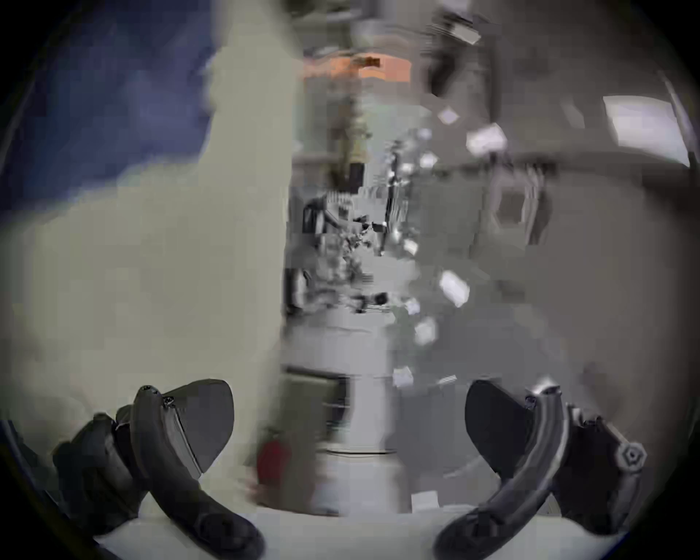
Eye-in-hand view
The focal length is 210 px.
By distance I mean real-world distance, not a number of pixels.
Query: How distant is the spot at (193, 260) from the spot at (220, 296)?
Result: Approx. 0.167 meters
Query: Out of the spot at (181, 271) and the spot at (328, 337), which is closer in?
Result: The spot at (181, 271)
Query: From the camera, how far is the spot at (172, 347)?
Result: Approx. 0.263 meters
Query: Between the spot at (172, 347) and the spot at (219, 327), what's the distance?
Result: Approx. 0.206 meters
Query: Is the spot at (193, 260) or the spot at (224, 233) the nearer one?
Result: The spot at (193, 260)
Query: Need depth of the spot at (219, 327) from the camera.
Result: Approx. 0.466 meters
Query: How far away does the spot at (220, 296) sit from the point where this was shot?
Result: Approx. 0.459 meters
